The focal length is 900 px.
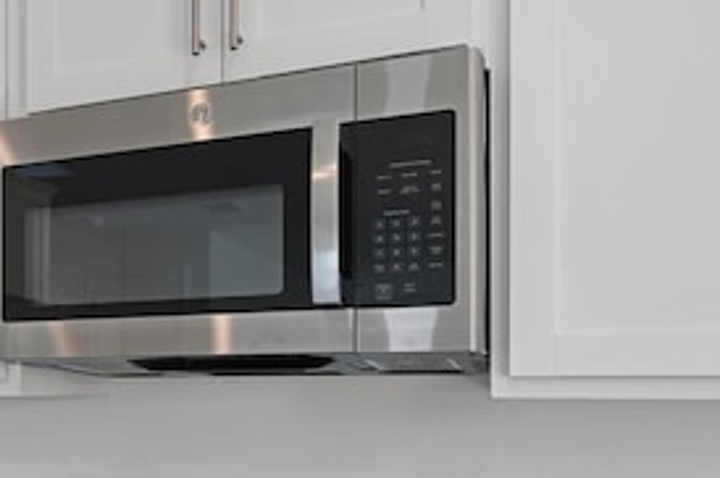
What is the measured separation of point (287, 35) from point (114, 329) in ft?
1.64

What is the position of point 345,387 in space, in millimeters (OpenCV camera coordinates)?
(-27, 263, 1588)

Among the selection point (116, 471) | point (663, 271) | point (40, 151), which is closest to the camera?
point (663, 271)

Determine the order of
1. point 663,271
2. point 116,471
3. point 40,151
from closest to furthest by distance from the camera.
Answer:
1. point 663,271
2. point 40,151
3. point 116,471

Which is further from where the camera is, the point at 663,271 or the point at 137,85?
the point at 137,85

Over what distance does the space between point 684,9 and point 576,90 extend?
15 cm

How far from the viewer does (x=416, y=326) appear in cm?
121

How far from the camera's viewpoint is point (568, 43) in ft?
4.13

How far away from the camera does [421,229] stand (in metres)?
1.23

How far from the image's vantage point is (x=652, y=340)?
118cm

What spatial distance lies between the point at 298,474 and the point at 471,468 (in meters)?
0.30

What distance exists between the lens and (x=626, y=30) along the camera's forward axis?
124 centimetres

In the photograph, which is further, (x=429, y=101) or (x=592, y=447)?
(x=592, y=447)

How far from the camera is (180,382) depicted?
1664 millimetres

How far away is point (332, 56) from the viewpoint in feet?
4.37

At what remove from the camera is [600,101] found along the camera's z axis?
1237 mm

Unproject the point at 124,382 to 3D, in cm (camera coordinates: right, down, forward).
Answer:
(-46, 28, 169)

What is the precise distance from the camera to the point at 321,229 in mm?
1240

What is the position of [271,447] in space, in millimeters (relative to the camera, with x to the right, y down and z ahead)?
(-159, 381, 1606)

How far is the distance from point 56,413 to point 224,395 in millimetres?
375

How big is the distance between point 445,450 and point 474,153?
55cm

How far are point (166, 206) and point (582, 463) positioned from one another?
2.54 feet

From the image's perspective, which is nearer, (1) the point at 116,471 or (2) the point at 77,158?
(2) the point at 77,158
